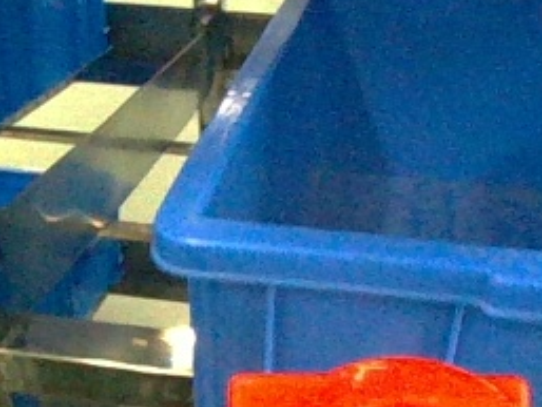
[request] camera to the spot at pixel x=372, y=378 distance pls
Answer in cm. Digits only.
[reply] 7.9
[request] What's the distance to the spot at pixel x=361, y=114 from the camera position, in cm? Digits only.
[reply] 76.3
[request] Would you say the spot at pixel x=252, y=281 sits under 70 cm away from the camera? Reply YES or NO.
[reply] YES
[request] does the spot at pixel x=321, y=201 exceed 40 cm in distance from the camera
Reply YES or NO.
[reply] YES
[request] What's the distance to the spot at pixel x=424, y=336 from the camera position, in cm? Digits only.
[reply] 30.2
